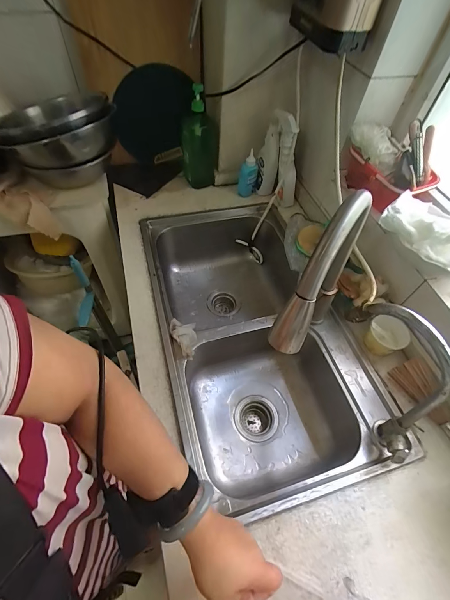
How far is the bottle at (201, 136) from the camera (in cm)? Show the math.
Edge pixels: (199, 82), (199, 188)
Real span: about 33.3 cm
Span in pixels = 188 - 82 = 106 px
Focal length: about 300 px
Distance = focal length * real span / span in pixels = 300 * 33.3 / 106 = 94.2 cm
